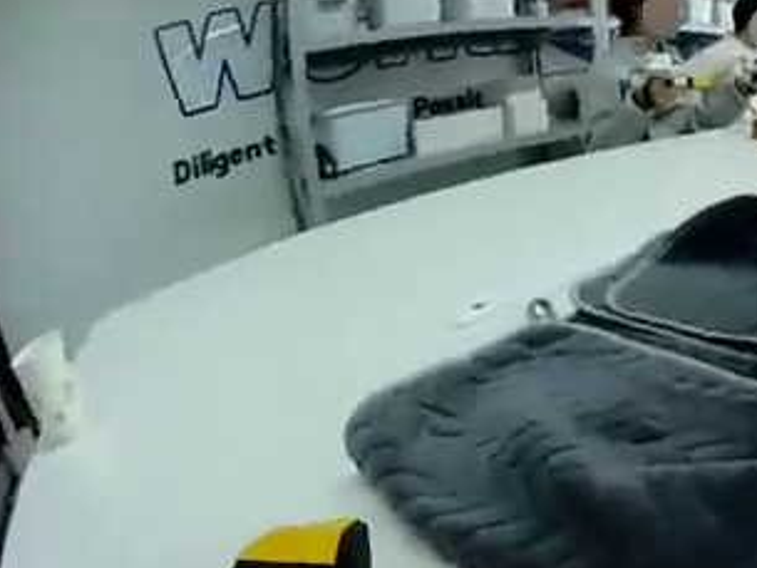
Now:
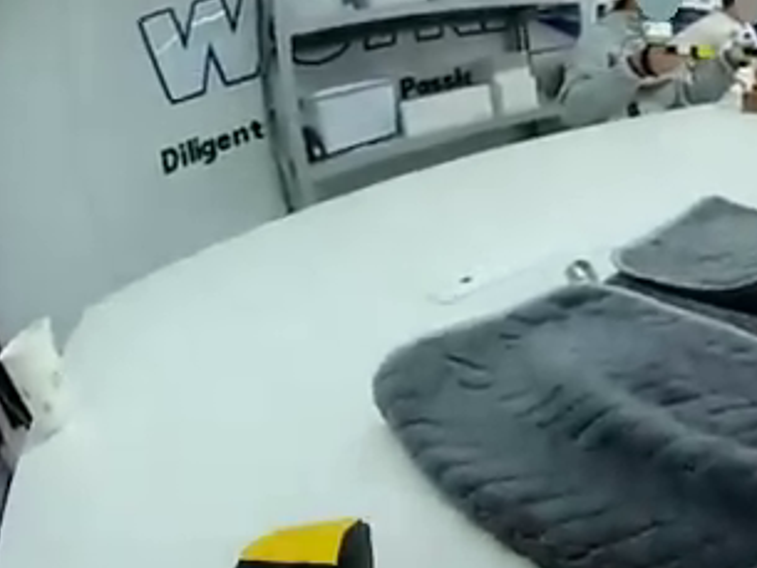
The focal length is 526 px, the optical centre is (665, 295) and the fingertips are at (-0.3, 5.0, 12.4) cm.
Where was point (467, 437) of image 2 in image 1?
[445, 486]
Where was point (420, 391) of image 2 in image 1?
[395, 440]
